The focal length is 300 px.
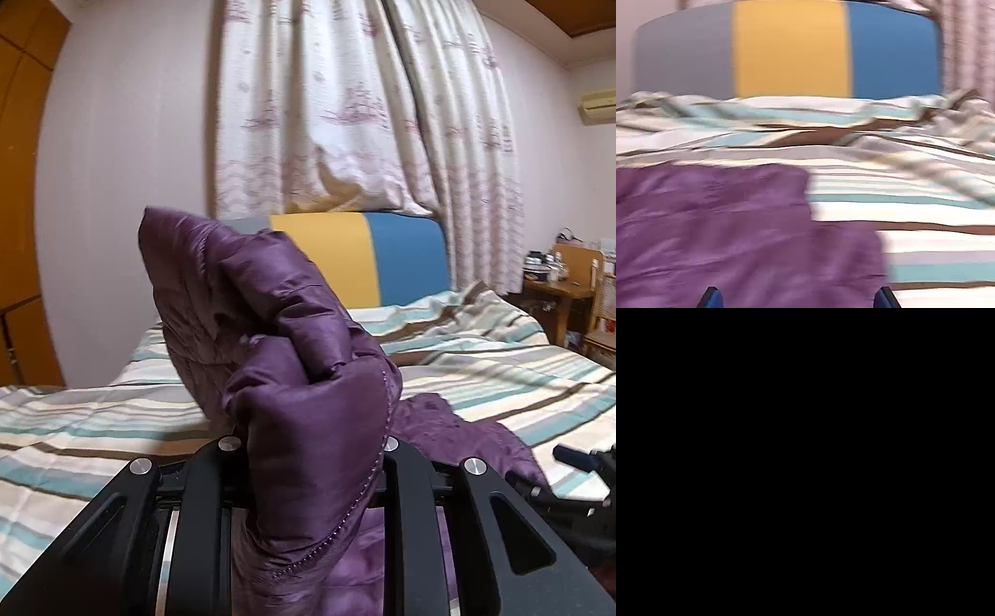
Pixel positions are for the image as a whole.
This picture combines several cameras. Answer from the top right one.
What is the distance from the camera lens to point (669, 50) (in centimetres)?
91.6

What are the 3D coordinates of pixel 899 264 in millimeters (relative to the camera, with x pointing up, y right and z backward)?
(-91, 82, -229)

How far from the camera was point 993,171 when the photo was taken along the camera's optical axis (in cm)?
41.7

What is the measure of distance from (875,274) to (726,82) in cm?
88.7

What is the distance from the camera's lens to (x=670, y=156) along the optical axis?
0.445 metres

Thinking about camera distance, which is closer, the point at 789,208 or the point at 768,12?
the point at 789,208

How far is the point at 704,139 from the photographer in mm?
568

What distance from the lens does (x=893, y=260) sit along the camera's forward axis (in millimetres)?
234

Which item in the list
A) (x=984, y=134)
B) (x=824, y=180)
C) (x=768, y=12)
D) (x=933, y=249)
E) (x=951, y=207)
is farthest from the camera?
(x=768, y=12)

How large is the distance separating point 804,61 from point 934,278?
0.874 meters

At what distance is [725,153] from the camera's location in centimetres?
45.0

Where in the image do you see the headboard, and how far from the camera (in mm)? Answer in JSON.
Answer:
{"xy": [792, 48], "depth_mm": 962}

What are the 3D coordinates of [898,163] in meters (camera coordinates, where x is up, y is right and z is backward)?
(-0.010, 0.129, -0.396)

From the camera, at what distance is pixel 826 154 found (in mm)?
433

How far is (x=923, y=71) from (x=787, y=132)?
766 mm

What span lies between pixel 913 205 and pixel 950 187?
0.079 meters

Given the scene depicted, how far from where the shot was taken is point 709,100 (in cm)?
90.6

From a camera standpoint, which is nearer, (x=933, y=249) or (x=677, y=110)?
(x=933, y=249)
